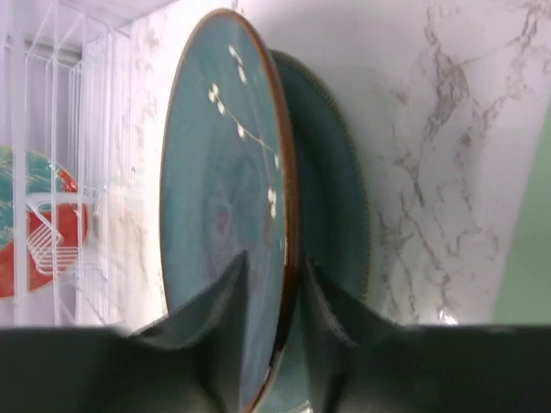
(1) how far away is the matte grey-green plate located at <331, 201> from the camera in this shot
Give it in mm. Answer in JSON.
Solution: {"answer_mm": 164}
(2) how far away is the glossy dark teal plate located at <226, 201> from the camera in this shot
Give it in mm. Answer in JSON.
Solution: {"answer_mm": 231}
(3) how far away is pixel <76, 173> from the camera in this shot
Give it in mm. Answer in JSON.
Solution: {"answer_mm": 655}
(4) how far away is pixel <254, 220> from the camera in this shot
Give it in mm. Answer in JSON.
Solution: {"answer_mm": 206}
